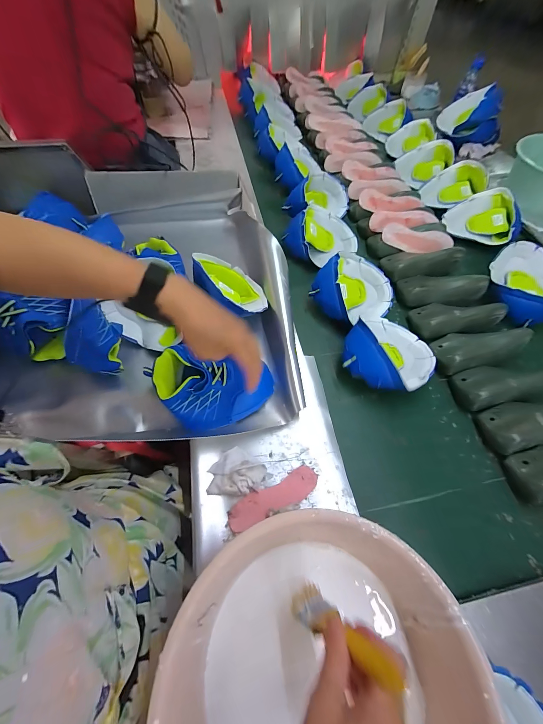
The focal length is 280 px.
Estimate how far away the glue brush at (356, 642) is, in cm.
28.0
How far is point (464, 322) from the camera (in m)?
0.634
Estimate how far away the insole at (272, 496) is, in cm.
44.5
